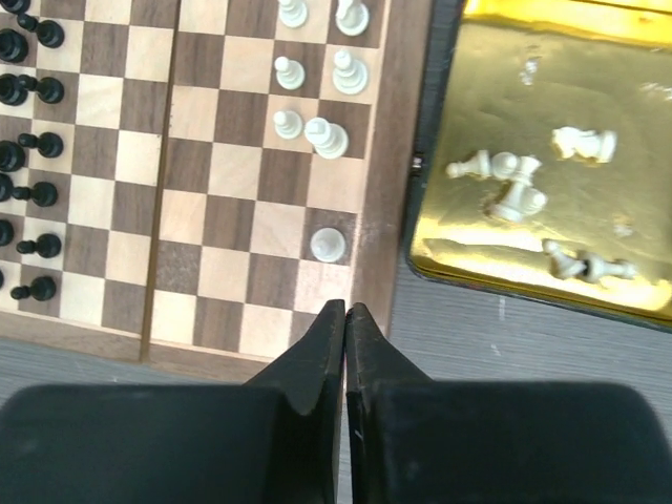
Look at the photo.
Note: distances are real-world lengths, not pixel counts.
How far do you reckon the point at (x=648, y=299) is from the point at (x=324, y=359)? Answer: around 0.247 m
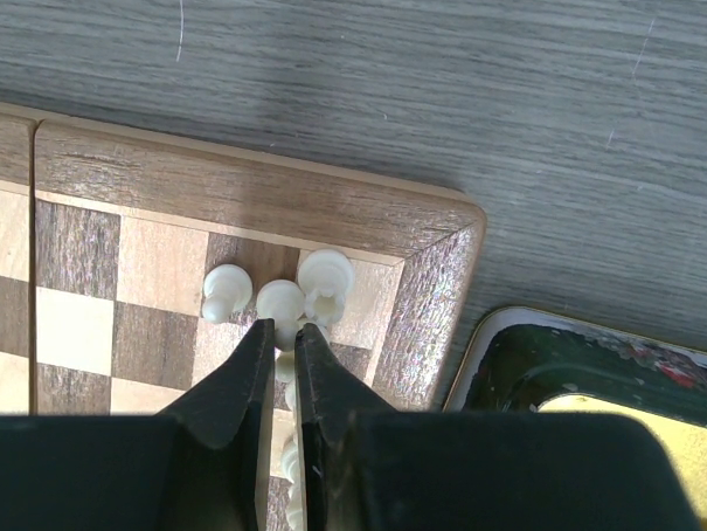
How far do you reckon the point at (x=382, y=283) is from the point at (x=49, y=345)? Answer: around 0.121 m
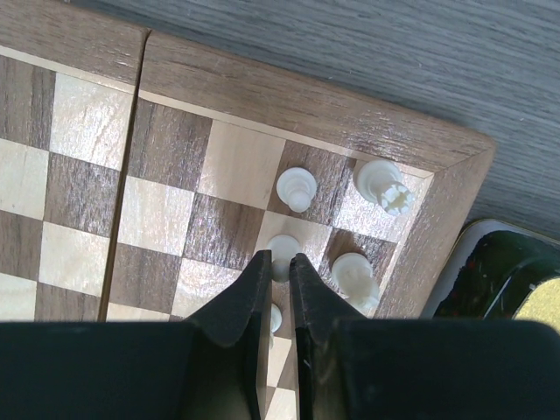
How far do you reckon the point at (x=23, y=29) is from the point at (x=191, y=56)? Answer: around 0.059 m
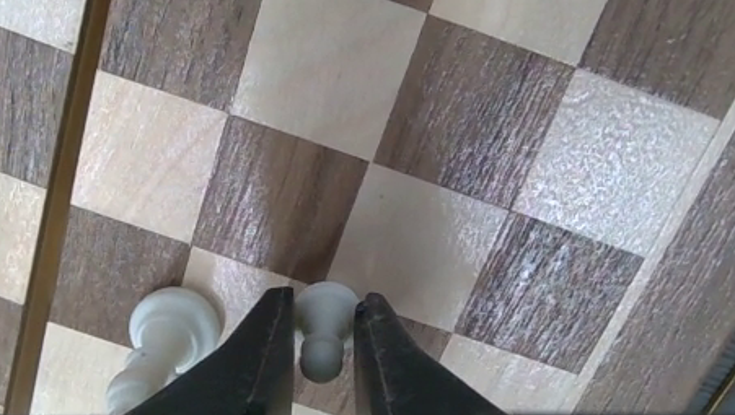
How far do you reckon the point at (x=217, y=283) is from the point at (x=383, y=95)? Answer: around 0.055 m
